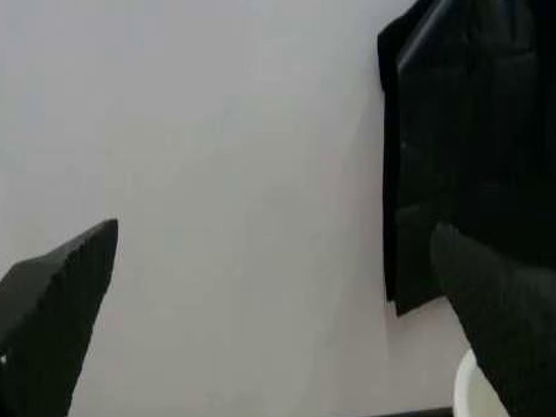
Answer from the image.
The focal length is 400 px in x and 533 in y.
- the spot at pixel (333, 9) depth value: 0.461 meters
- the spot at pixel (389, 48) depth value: 0.477 meters
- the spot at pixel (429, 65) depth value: 0.476 meters
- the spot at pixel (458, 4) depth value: 0.466 meters
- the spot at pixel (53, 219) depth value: 0.477 meters
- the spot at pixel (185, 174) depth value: 0.482 meters
